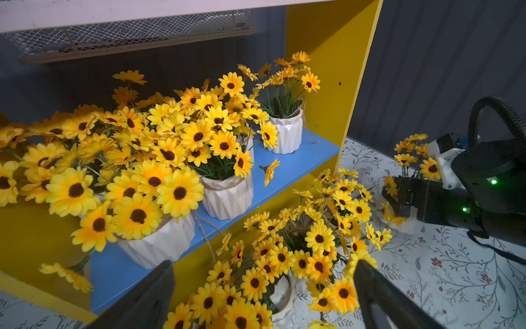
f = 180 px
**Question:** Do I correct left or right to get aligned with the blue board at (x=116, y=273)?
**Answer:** left

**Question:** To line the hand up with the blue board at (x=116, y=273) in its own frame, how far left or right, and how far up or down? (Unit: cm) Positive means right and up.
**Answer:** (-19.8, -14.7)

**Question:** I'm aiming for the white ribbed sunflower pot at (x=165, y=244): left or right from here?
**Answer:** left

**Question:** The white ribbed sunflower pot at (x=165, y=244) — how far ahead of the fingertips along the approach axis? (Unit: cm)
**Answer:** 10.1

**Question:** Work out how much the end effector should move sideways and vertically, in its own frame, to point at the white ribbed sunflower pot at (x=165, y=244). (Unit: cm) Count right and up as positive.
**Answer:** (-12.2, -10.0)

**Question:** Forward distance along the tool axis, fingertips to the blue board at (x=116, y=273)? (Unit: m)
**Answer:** 0.097

